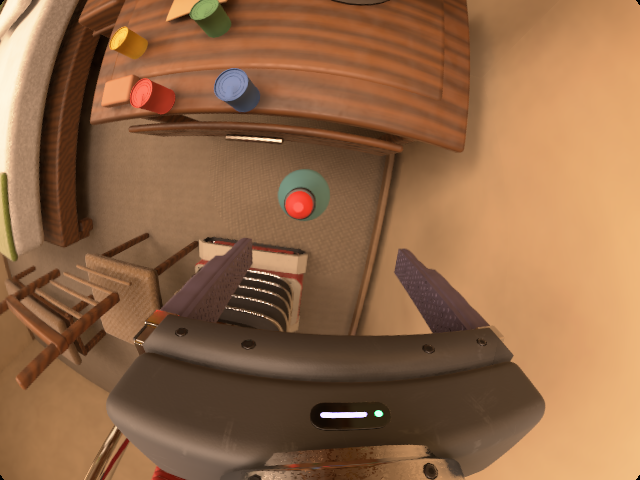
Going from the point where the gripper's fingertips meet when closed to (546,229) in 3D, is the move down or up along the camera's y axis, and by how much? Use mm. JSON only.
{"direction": "up", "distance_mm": 33}

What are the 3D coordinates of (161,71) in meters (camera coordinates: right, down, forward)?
(-0.362, -0.385, 0.364)

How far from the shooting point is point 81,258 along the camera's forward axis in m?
1.362

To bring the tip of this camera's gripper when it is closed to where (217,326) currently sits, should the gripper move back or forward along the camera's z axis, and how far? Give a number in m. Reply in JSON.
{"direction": "back", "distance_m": 0.135}

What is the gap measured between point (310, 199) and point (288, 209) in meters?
0.024

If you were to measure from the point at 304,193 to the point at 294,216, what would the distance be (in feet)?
0.083

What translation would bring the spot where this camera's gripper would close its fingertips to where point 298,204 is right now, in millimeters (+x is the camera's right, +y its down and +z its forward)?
(-25, -49, 21)

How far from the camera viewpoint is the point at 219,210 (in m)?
1.283

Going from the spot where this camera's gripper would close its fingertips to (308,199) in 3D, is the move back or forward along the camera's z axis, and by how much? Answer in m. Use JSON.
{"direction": "forward", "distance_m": 0.028}

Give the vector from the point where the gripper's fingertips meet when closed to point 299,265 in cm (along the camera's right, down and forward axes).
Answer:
(-11.1, 11.8, 102.3)

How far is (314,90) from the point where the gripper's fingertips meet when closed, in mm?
362

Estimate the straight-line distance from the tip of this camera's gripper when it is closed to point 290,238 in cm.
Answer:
114.3

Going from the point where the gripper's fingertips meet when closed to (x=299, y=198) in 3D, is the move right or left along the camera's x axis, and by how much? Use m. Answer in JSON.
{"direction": "left", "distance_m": 0.025}

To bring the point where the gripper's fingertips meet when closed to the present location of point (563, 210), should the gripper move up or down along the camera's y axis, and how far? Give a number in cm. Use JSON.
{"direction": "up", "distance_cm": 6.3}

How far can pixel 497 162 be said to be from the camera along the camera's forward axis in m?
0.428

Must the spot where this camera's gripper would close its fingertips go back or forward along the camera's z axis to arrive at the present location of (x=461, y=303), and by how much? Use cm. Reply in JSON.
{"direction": "back", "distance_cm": 9.1}

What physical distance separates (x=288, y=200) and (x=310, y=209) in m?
0.024

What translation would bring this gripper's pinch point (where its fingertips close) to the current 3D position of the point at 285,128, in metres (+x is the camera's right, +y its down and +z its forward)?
(-0.079, -0.255, 0.266)

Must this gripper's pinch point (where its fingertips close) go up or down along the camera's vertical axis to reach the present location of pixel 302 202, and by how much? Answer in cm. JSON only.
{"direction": "up", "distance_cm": 5.1}

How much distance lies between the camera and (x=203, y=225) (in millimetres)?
1306
